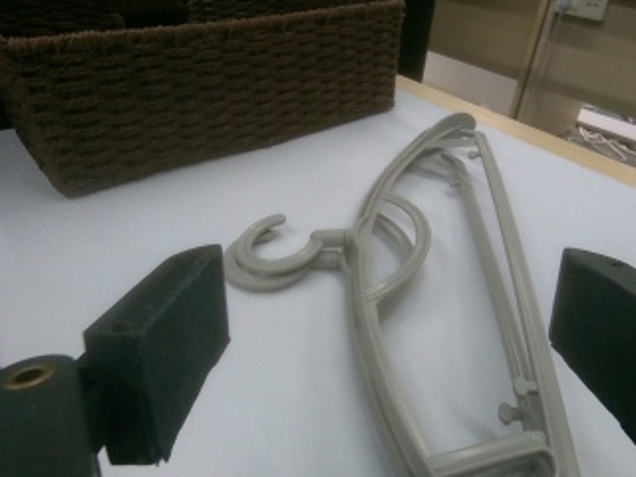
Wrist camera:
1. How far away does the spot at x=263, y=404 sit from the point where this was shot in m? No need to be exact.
0.22 metres
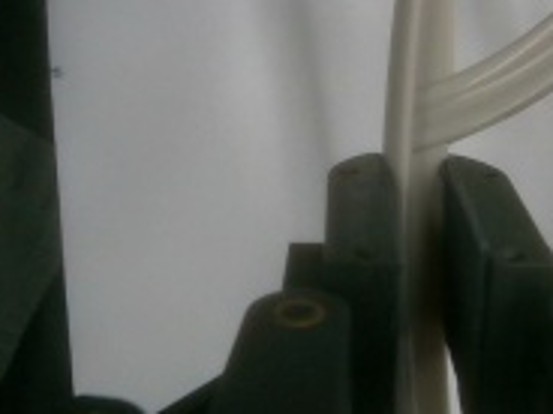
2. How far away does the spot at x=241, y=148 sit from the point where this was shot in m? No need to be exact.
0.18 metres
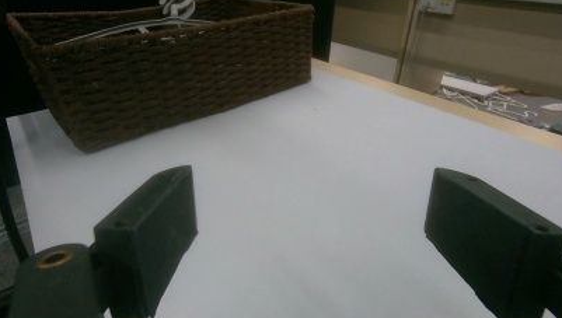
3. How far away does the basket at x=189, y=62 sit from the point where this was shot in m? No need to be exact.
0.39 metres
